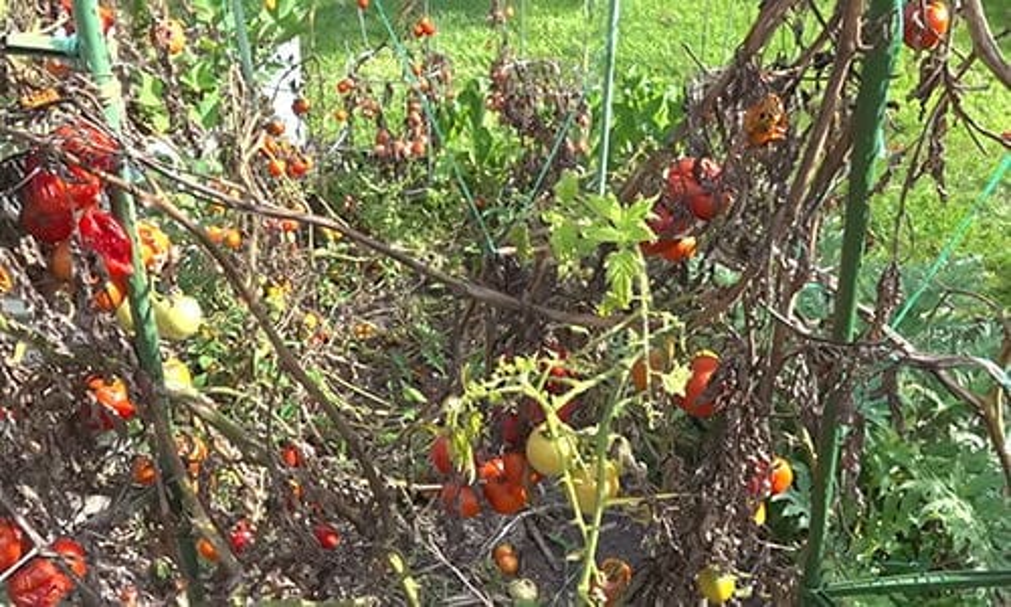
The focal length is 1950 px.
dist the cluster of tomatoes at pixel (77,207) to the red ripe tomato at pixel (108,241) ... 0.07 m
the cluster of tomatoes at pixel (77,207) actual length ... 0.14 m
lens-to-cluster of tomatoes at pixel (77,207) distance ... 1.47 m
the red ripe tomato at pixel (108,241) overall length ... 0.06 m
